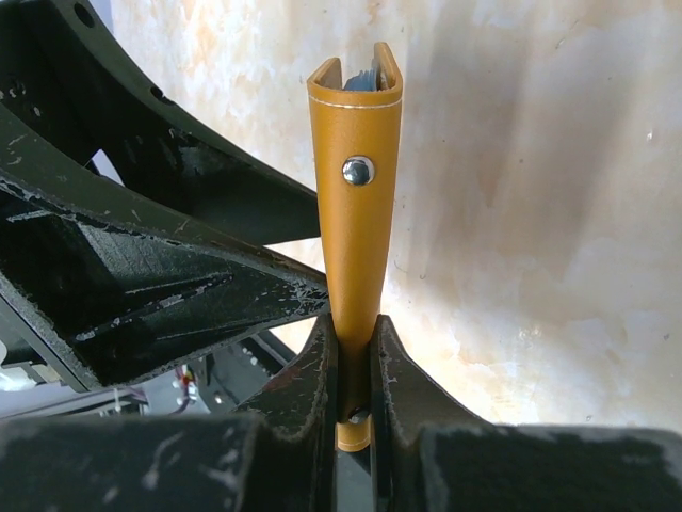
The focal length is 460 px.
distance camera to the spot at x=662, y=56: 0.114 metres
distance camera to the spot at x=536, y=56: 0.144 metres
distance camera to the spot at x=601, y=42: 0.127 metres
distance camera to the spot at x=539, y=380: 0.160 metres
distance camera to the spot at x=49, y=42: 0.150 metres
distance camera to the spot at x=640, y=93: 0.120 metres
